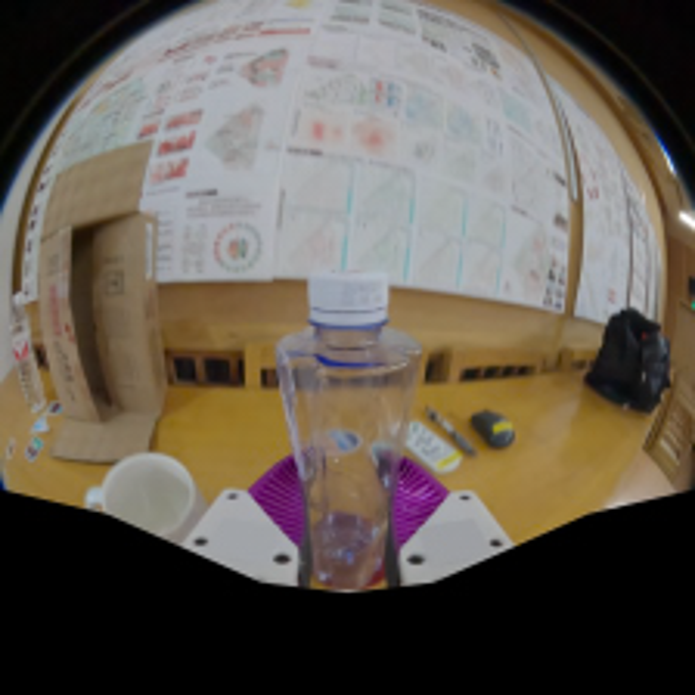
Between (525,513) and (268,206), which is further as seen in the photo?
(268,206)

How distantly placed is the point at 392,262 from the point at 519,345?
47.2 cm

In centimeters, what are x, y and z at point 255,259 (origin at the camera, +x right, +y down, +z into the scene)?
(-15.6, -14.8, 42.6)

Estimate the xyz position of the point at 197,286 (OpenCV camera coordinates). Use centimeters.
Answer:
(-28.0, -11.1, 44.0)

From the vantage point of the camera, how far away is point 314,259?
0.454 metres

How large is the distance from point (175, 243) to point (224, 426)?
324mm

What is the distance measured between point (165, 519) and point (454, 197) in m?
0.672

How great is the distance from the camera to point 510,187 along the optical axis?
479 millimetres

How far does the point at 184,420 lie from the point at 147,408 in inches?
2.66

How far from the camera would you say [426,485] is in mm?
104

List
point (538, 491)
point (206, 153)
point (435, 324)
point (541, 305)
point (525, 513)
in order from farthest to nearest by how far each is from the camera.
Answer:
point (541, 305), point (435, 324), point (206, 153), point (538, 491), point (525, 513)

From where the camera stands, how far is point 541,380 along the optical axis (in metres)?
0.634

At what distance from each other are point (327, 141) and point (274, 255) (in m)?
0.237

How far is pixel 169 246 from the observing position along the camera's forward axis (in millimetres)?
378

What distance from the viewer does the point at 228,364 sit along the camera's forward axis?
0.512 metres

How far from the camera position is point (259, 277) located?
1.434 ft

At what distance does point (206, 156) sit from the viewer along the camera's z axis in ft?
1.109

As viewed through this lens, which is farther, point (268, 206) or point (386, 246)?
point (386, 246)

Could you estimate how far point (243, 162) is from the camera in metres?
0.362

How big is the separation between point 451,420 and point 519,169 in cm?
63.6

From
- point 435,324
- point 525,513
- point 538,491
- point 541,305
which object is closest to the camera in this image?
point 525,513

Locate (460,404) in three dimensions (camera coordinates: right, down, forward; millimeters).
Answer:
(218, 113, 486)
